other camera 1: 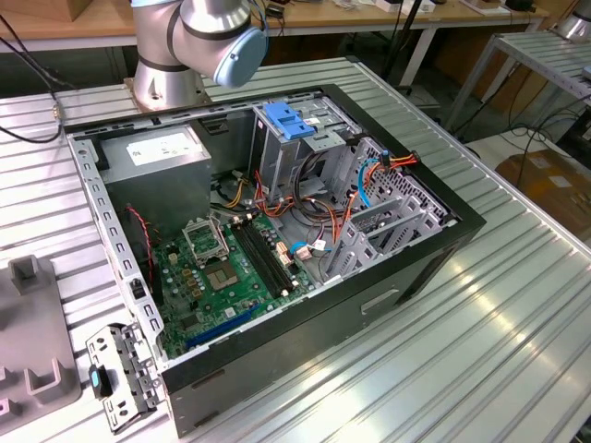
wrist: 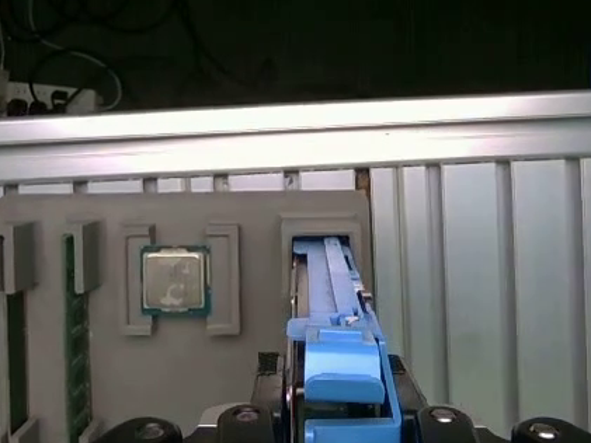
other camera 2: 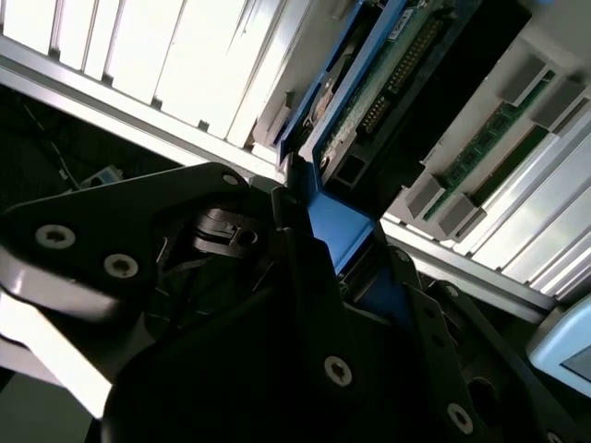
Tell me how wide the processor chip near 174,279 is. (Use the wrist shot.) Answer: About 3.6 cm.
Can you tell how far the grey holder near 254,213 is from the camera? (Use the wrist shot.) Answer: About 30.8 cm.
